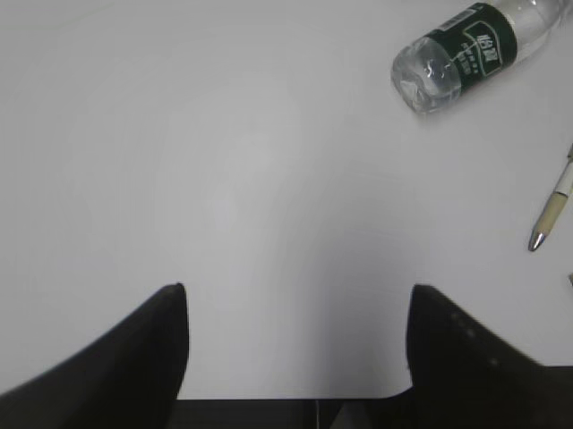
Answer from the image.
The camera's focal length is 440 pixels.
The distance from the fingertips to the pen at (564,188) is 33.4 centimeters.
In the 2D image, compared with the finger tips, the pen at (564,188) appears higher.
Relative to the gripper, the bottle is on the right.
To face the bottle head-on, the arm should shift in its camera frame up.
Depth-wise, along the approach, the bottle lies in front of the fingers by 25.0 centimeters.
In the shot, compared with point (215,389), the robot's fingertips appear higher.
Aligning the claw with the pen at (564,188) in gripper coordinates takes 22.3 centimeters right and 4.7 centimeters down.
